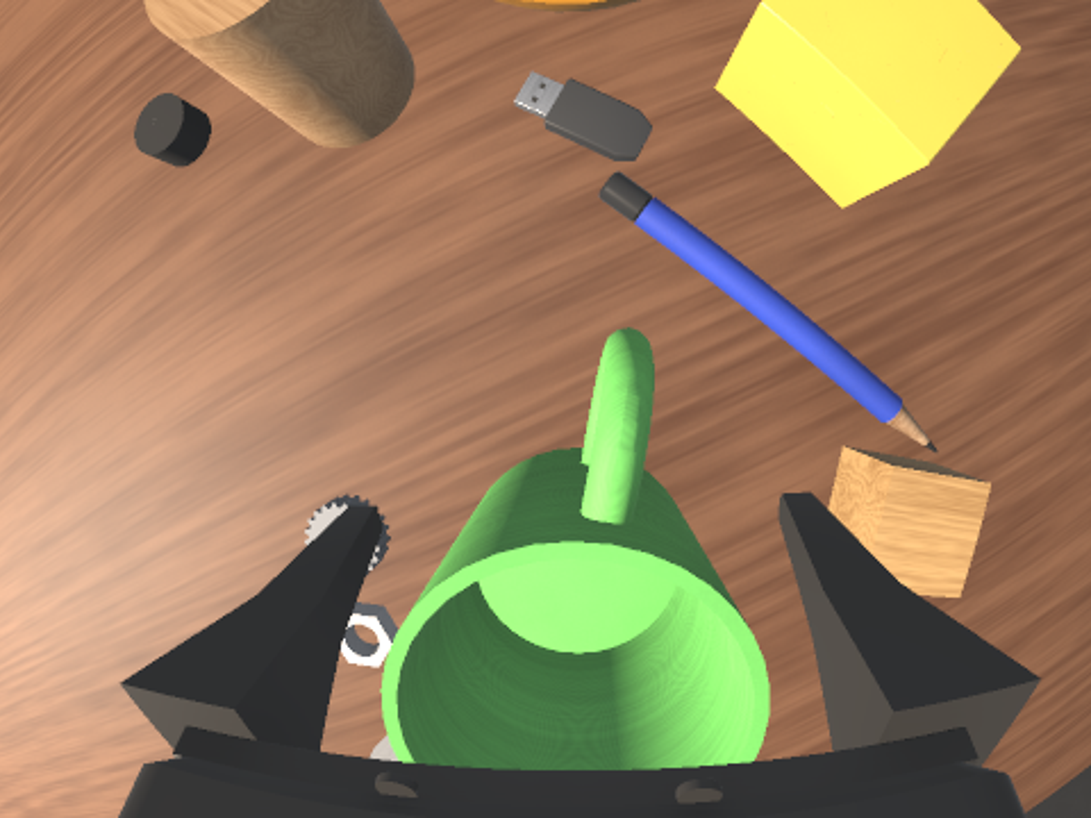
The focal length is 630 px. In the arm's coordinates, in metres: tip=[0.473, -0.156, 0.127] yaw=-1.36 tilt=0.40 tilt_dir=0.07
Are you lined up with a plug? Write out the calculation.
Plug: pixel (587, 117)
Spot straight below the gripper: (577, 449)
Offset right in the picture ~ 0.007 m
Offset up in the picture ~ 0.103 m
Picture right, in the arm's axes = (cos(yaw), sin(yaw)) = (cos(-1.36), sin(-1.36)) = (0.209, -0.978)
Picture up, in the arm's axes = (-sin(yaw), cos(yaw)) = (0.978, 0.209)
Move = offset right * picture right + offset up * picture up = 0.007 * (0.209, -0.978) + 0.103 * (0.978, 0.209) = (0.102, 0.015) m
Goal = tip + move = (0.473, -0.156) + (0.102, 0.015) = (0.575, -0.141) m
Distance to move = sqrt(0.102**2 + 0.015**2) = 0.103 m
Lined up (within 0.02 m)? 0.103 >= 0.02, so no
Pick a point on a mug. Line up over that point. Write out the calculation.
Mug: pixel (578, 623)
Spot straight below the gripper: (577, 449)
Offset right in the picture ~ -0.003 m
Offset up in the picture ~ -0.058 m
Picture right, in the arm's axes = (cos(yaw), sin(yaw)) = (cos(-1.36), sin(-1.36)) = (0.209, -0.978)
Picture up, in the arm's axes = (-sin(yaw), cos(yaw)) = (0.978, 0.209)
Move = offset right * picture right + offset up * picture up = -0.003 * (0.209, -0.978) + (-0.058) * (0.978, 0.209) = (-0.057, -0.009) m
Goal = tip + move = (0.473, -0.156) + (-0.057, -0.009) = (0.416, -0.165) m
Distance to move = sqrt((-0.057)**2 + (-0.009)**2) = 0.058 m
Lined up already (within 0.02 m)? 0.058 >= 0.02, so no
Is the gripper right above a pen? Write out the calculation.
Pen: pixel (760, 303)
Spot straight below the gripper: (577, 449)
Offset right in the picture ~ 0.056 m
Offset up in the picture ~ 0.043 m
Picture right, in the arm's axes = (cos(yaw), sin(yaw)) = (cos(-1.36), sin(-1.36)) = (0.209, -0.978)
Picture up, in the arm's axes = (-sin(yaw), cos(yaw)) = (0.978, 0.209)
Move = offset right * picture right + offset up * picture up = 0.056 * (0.209, -0.978) + 0.043 * (0.978, 0.209) = (0.054, -0.046) m
Goal = tip + move = (0.473, -0.156) + (0.054, -0.046) = (0.527, -0.202) m
Distance to move = sqrt(0.054**2 + (-0.046)**2) = 0.071 m
Lined up (within 0.02 m)? 0.071 >= 0.02, so no
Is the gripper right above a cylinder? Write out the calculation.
Cylinder: pixel (301, 60)
Spot straight below the gripper: (577, 449)
Offset right in the picture ~ -0.062 m
Offset up in the picture ~ 0.105 m
Picture right, in the arm's axes = (cos(yaw), sin(yaw)) = (cos(-1.36), sin(-1.36)) = (0.209, -0.978)
Picture up, in the arm's axes = (-sin(yaw), cos(yaw)) = (0.978, 0.209)
Move = offset right * picture right + offset up * picture up = -0.062 * (0.209, -0.978) + 0.105 * (0.978, 0.209) = (0.090, 0.083) m
Goal = tip + move = (0.473, -0.156) + (0.090, 0.083) = (0.563, -0.073) m
Distance to move = sqrt(0.090**2 + 0.083**2) = 0.122 m
Lined up (within 0.02 m)? 0.122 >= 0.02, so no
